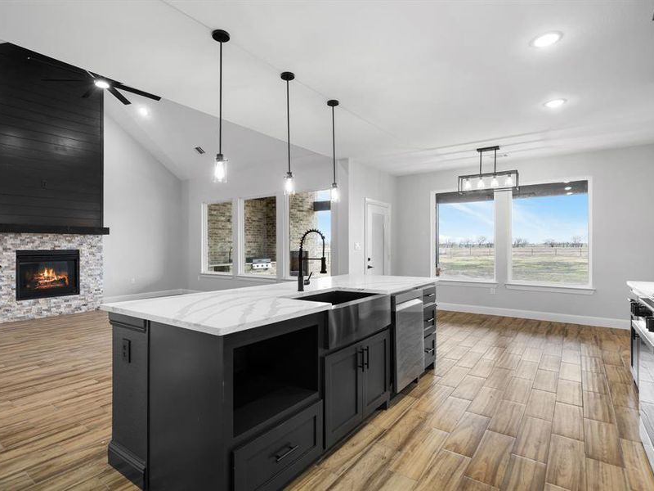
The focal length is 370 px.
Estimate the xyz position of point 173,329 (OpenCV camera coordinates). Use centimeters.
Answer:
(-74, 40, 176)

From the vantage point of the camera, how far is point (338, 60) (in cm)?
283

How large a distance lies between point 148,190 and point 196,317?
7.39 metres

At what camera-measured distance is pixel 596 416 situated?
278cm

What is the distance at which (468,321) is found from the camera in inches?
237

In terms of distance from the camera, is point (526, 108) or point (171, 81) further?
point (526, 108)

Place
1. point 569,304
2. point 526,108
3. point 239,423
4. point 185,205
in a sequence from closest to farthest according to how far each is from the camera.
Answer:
1. point 239,423
2. point 526,108
3. point 569,304
4. point 185,205

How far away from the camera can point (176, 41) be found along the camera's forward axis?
98.9 inches

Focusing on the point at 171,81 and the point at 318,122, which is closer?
the point at 171,81

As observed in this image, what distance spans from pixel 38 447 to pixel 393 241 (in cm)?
609

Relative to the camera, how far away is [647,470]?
213cm

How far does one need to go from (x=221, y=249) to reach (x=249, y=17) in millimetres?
6418

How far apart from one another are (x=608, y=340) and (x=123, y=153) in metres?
8.99

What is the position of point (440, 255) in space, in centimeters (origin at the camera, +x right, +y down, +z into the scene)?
(217, 20, 715)

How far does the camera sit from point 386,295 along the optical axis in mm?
2913

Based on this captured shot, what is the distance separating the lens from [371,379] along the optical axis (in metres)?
2.66

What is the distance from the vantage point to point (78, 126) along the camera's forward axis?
21.4ft

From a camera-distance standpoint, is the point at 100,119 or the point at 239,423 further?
the point at 100,119

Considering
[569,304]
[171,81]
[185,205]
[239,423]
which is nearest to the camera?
[239,423]

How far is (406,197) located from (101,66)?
5.66 metres

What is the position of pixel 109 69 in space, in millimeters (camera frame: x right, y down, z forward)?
(-1731, -1397, 2893)

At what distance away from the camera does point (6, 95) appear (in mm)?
5625

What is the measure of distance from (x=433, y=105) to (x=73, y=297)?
6.79 meters
